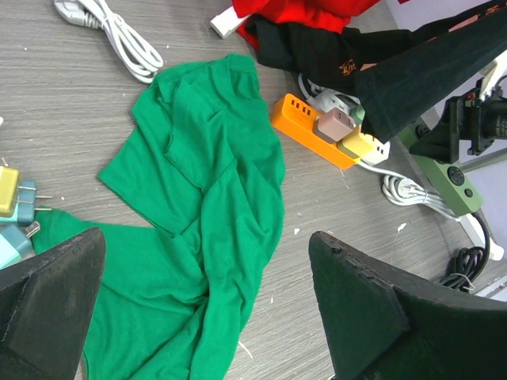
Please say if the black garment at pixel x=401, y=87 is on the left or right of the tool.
Right.

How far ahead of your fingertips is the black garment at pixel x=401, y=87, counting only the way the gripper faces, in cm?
23.6 cm.

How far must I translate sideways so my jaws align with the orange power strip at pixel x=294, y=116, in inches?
Right by 5.0 in.

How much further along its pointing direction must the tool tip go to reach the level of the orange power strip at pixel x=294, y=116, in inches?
13.1 in.

